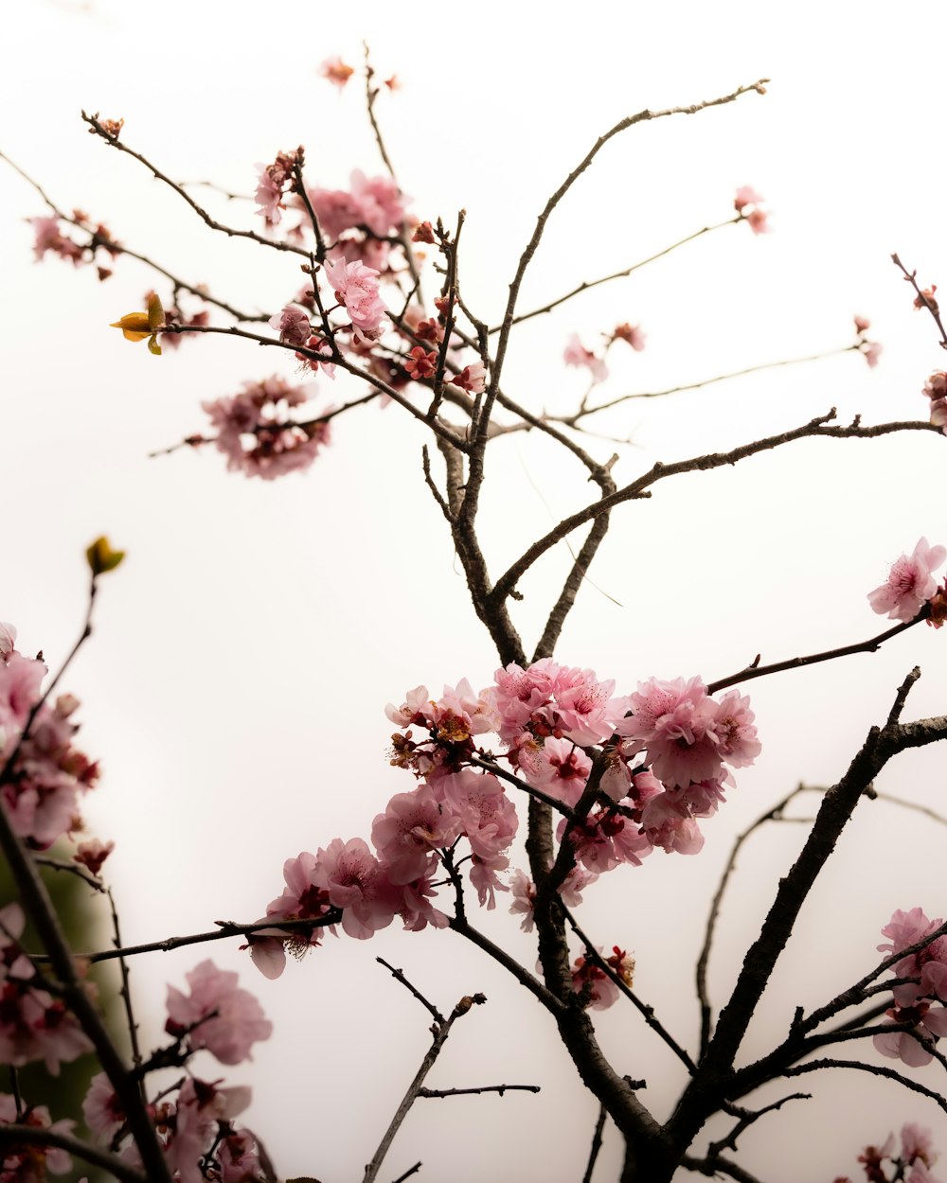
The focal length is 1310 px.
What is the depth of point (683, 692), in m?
0.42
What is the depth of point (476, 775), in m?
0.43
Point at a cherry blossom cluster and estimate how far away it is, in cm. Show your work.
Location: (552, 758)
Opposite edges: (250, 940), (747, 705)
Size in the image = sqrt((747 - 250)**2 + (940 - 705)**2) = 550 px
Actual size ~ 18.0 cm
Distance from the camera = focal length * actual size / size in the image = 1310 * 18.0 / 550 = 42.9 cm
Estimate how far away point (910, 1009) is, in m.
0.44
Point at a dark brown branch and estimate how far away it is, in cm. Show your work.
Location: (562, 192)
Opposite edges: (481, 436), (761, 79)
Size in the image = sqrt((761 - 481)**2 + (436 - 79)**2) = 454 px
Actual size ~ 17.2 cm
Distance from the camera = focal length * actual size / size in the image = 1310 * 17.2 / 454 = 49.6 cm
